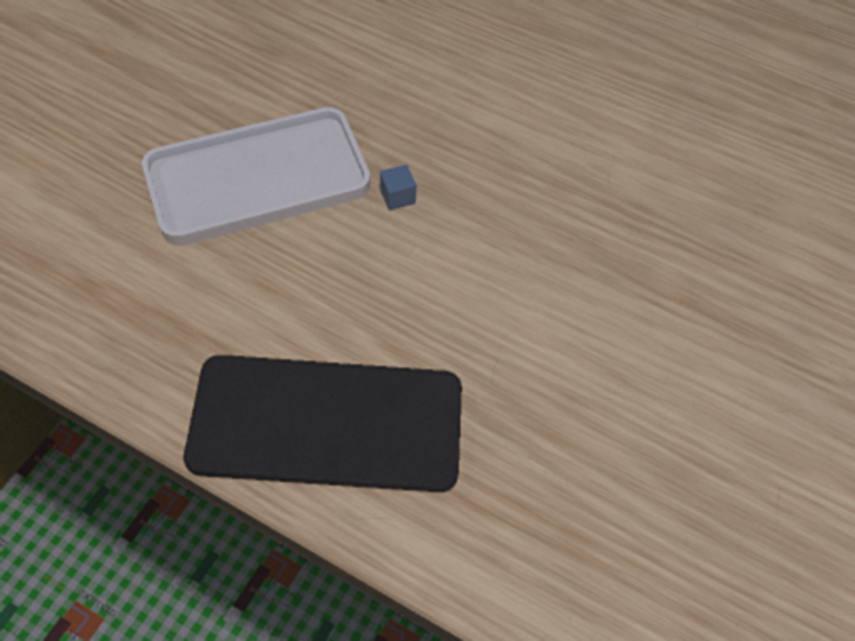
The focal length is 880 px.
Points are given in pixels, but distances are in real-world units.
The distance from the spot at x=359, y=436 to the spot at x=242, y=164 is 0.22 metres.
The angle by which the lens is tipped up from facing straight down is 30 deg.
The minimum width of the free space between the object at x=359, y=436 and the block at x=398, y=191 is 0.12 metres.
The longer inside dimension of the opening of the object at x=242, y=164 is 0.14 metres.
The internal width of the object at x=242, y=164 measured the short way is 0.07 metres.
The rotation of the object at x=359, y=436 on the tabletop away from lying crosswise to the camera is 3 deg.
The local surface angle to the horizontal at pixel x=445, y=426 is 0 deg.
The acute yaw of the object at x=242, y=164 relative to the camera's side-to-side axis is 21 deg.
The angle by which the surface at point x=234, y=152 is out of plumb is 90 deg.
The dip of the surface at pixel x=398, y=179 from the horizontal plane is 0 deg.
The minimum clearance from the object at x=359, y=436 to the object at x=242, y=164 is 0.09 metres.
